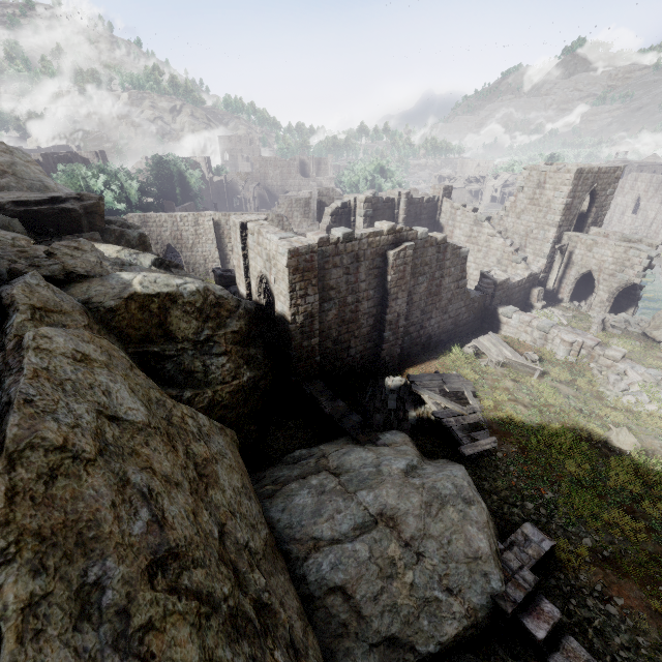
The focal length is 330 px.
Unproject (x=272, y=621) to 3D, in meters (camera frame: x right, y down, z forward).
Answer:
(-1.00, 4.95, 5.64)

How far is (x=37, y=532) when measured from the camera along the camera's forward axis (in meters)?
3.39

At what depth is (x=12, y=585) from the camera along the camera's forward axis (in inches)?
115

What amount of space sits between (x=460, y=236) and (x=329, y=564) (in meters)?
26.3

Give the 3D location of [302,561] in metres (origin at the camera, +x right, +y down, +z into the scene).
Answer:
(-0.68, 5.49, 7.90)

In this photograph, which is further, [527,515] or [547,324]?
[547,324]

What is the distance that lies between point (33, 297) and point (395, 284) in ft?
41.2

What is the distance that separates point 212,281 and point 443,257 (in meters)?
23.2

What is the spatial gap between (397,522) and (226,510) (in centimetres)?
445

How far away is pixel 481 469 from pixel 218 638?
10.2 m

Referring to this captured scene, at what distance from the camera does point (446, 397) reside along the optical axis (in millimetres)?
14258

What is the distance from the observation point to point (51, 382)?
15.6ft

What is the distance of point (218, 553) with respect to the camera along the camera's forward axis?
5.52 m

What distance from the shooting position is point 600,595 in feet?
27.1

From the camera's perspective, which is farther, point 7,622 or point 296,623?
point 296,623

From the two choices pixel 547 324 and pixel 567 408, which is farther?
pixel 547 324

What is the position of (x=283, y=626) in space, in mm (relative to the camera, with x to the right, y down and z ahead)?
(-811, 5092, 5707)

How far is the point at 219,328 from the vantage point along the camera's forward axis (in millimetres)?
11055

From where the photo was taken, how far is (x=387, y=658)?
6.93m

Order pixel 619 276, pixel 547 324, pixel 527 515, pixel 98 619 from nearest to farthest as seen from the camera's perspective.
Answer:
1. pixel 98 619
2. pixel 527 515
3. pixel 547 324
4. pixel 619 276

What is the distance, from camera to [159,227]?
3156 cm

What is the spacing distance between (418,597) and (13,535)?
7782mm

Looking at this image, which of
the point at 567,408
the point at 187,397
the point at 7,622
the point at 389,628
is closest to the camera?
the point at 7,622
